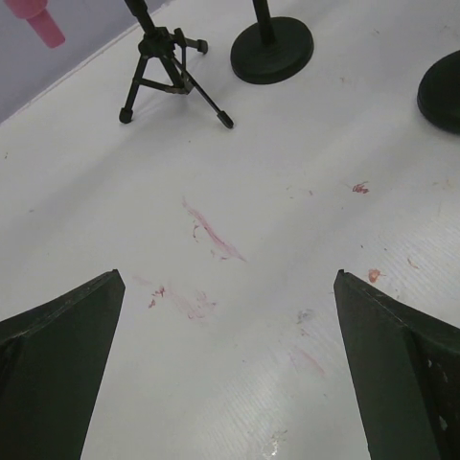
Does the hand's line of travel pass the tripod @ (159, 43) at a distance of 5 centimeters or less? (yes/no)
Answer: no
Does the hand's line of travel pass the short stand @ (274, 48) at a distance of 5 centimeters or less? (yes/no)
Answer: no
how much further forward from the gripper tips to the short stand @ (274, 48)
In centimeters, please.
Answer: 41
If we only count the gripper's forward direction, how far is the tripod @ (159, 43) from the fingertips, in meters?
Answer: 0.35
